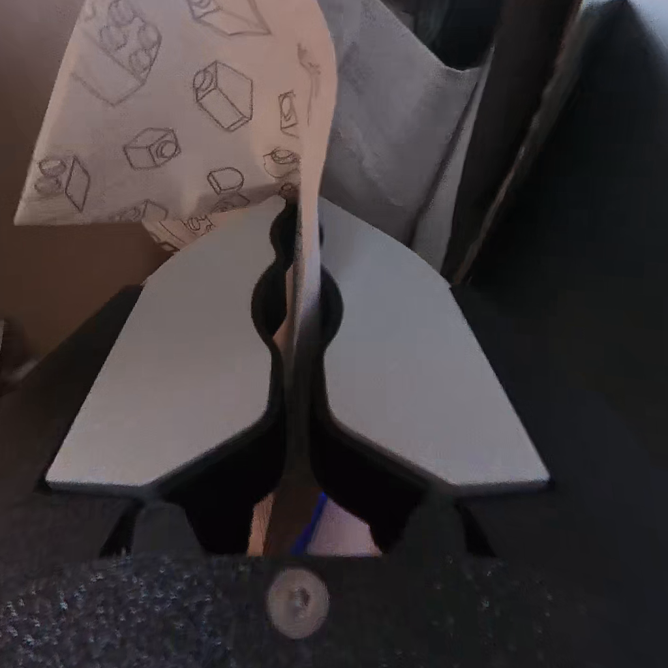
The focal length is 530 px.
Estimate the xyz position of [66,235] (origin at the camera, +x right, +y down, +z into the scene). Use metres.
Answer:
(-0.080, -0.030, 0.149)

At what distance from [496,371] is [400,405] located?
0.055 feet

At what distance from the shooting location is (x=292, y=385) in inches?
4.20

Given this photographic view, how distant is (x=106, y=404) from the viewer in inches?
2.93

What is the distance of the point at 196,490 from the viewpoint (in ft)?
0.229

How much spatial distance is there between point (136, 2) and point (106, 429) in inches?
3.20

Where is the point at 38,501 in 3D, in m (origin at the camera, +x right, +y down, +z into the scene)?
(-0.035, 0.019, 0.065)

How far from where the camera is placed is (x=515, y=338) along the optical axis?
8.9cm

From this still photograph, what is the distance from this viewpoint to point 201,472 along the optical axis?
69 millimetres

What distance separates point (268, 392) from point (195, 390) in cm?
1.1

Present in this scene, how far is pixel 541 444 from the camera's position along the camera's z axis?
0.243ft

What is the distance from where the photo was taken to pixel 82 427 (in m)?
0.072

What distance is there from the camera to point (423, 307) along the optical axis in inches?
3.66

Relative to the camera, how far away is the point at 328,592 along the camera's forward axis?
5.7 centimetres

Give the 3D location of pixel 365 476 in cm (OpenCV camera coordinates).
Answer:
(0.4, 1.8, 7.4)
